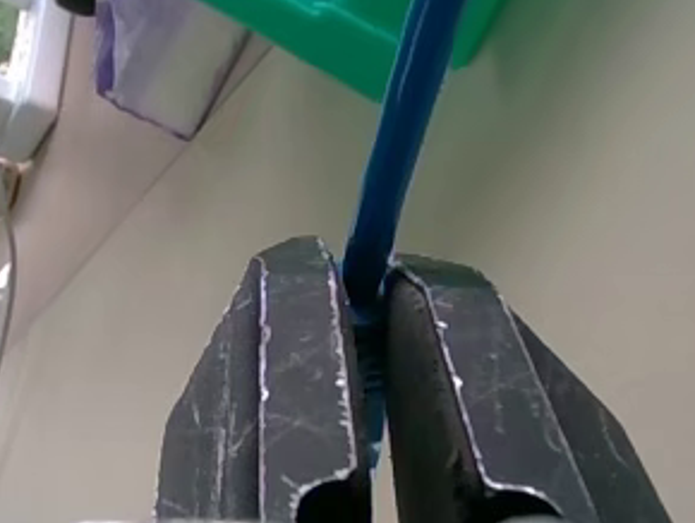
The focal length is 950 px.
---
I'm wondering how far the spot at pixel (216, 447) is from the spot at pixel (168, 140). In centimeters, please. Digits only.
36.7

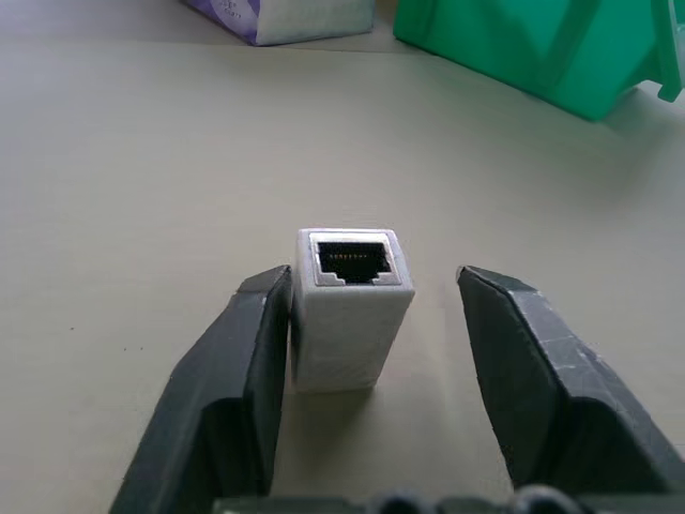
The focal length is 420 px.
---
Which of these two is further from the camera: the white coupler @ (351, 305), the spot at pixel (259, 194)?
spot at pixel (259, 194)

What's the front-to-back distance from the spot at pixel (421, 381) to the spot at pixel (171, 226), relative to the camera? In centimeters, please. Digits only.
2.5

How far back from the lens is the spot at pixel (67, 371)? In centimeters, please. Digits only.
8.8

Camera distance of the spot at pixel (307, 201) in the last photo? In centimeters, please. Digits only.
14.0

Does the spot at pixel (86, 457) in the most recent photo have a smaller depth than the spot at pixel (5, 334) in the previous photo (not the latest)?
yep

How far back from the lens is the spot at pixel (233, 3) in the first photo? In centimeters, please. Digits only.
22.2

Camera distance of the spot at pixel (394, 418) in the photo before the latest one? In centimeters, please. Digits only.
8.8

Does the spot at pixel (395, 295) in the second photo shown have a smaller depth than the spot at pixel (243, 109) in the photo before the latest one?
yep

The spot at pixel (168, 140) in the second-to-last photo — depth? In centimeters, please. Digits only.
42.0

